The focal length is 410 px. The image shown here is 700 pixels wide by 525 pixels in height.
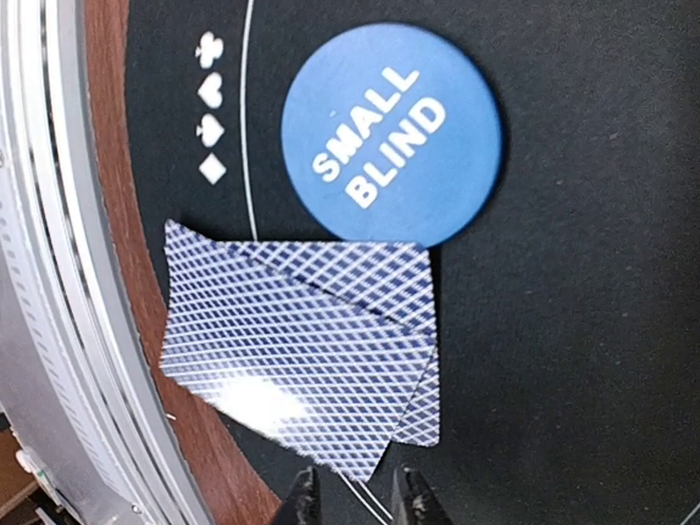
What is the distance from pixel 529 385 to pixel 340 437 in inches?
2.40

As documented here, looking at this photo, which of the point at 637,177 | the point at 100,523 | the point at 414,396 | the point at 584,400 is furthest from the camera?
the point at 100,523

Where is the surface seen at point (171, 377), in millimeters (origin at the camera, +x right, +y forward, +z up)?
(-70, 148, -45)

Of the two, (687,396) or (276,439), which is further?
(276,439)

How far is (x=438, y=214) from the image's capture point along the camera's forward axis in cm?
8.2

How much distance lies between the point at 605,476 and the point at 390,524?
0.081 meters

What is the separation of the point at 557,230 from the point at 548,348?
2.8 cm

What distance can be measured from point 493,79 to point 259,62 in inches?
2.14

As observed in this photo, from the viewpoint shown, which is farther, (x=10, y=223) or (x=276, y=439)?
(x=10, y=223)

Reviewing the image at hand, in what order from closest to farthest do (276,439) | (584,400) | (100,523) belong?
(584,400) → (276,439) → (100,523)

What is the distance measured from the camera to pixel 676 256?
6.6cm

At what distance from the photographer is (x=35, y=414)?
1.069 ft

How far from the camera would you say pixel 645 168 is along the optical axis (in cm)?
6.4

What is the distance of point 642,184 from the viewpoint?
0.213ft

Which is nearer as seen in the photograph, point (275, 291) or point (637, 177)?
point (637, 177)

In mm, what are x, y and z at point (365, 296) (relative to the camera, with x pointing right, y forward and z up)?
(4, 99, -8)

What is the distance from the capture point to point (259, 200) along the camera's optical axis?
0.105 metres

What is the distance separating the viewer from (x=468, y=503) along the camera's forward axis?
0.113m

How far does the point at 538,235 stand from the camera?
0.078 m

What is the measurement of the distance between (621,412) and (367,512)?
9.9 cm

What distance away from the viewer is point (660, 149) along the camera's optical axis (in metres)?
0.061

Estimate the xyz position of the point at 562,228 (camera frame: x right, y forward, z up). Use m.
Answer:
(0.042, 0.075, 0.007)

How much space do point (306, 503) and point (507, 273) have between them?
0.066m
